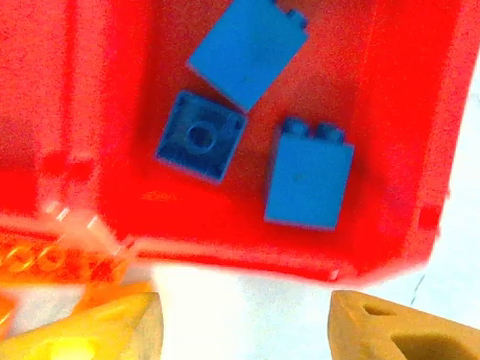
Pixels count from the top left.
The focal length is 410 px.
So how long's the blue brick at pixel (311, 166)? Reply in plain English.
The span of the blue brick at pixel (311, 166) along its longest direction is 4.5 cm.
How wide must the gripper open to fit around the blue brick at pixel (311, 166)? Reply in plain English.
The estimated width of the blue brick at pixel (311, 166) is 3.2 cm.
How far is the blue lego at pixel (256, 39) from the blue brick at pixel (311, 166)? Reply in plain English.
In the real scene, the blue lego at pixel (256, 39) and the blue brick at pixel (311, 166) are separated by 5.7 cm, point to point.
How wide do my fingers need to spread to hold the blue lego at pixel (256, 39)? Reply in plain English.
Width-wise, the blue lego at pixel (256, 39) comes in at 3.9 cm.
